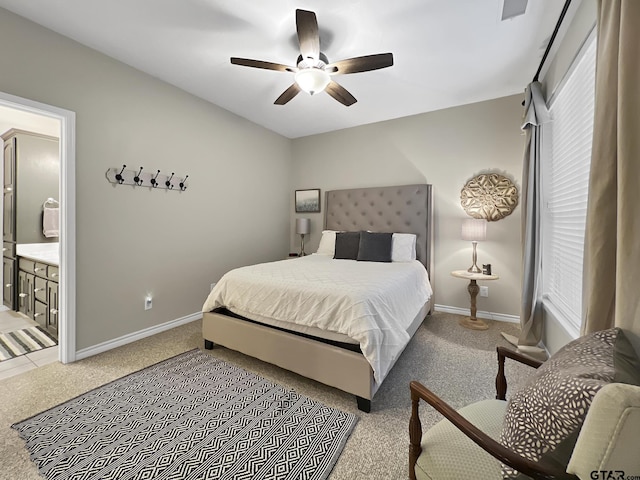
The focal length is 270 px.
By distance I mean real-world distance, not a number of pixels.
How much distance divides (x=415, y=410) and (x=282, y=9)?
2.56m

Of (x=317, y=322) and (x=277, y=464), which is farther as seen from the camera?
(x=317, y=322)

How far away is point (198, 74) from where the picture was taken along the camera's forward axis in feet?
9.29

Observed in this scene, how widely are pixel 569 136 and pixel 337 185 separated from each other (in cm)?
287

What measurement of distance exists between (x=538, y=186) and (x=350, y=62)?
2.02 meters

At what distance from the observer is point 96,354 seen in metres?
2.49

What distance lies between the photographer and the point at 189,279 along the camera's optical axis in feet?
10.9

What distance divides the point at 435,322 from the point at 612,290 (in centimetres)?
239

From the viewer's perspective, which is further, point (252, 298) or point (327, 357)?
point (252, 298)

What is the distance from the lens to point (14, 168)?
11.2ft

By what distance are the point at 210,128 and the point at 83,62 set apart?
1290 millimetres

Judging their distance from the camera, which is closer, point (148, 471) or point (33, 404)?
point (148, 471)

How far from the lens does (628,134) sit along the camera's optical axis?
37.2 inches

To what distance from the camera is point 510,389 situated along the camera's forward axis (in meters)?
2.01

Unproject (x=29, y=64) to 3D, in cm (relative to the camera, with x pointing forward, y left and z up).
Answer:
(210, 224, 135)

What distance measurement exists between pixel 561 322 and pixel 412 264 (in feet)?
4.67

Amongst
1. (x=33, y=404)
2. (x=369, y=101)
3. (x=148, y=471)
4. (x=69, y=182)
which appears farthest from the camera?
(x=369, y=101)

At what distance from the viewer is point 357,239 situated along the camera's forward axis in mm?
3660

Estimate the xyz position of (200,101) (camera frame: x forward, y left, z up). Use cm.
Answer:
(334, 146, 170)

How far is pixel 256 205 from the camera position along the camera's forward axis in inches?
167

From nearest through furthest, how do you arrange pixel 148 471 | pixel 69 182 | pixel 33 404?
pixel 148 471 < pixel 33 404 < pixel 69 182

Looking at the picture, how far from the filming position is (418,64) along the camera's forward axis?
2.62 metres

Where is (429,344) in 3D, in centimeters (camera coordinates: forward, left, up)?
(274, -110, -105)
